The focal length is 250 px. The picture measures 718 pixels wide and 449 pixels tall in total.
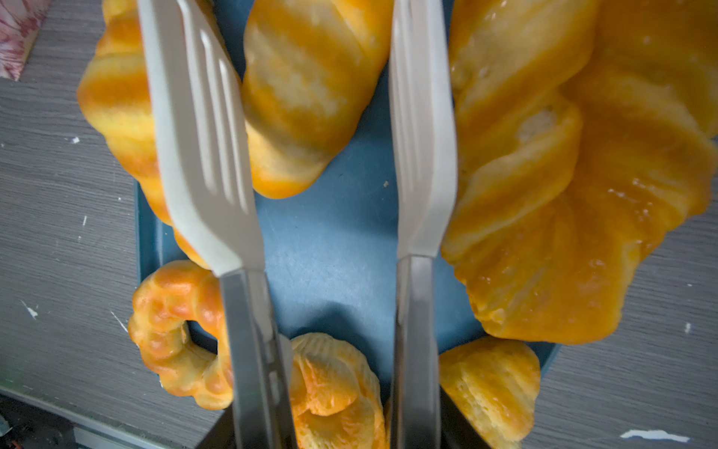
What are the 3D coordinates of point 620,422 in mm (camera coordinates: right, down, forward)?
(174, 114, 157)

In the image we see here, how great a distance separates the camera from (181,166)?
0.200 feet

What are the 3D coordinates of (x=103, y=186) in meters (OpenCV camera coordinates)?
(-0.178, -0.029, 0.187)

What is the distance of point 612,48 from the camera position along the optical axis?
8.9 cm

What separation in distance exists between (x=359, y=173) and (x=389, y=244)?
43 millimetres

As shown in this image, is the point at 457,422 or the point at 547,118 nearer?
the point at 457,422

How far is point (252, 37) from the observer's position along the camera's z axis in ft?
0.34

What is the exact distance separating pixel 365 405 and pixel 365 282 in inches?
2.53

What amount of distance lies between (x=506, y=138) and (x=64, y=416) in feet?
1.52

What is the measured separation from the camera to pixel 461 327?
0.509 ft

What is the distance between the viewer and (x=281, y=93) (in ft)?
0.35

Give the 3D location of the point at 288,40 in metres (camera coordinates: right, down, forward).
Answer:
(-0.022, -0.070, 0.101)

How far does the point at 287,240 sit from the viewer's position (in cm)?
16.1

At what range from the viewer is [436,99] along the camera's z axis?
0.07 m

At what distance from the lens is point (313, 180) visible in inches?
5.18

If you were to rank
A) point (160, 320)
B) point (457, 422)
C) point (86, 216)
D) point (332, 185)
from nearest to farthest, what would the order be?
point (457, 422), point (332, 185), point (160, 320), point (86, 216)

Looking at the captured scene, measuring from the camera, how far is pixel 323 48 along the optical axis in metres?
0.10

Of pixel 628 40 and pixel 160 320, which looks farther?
pixel 160 320

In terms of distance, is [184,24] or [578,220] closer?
[184,24]

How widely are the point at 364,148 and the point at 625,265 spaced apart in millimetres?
119

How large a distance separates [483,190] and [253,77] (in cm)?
10.6

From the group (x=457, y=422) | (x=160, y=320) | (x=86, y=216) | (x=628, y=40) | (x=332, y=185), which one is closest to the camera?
(x=457, y=422)

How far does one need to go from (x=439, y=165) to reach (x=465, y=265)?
7.1cm
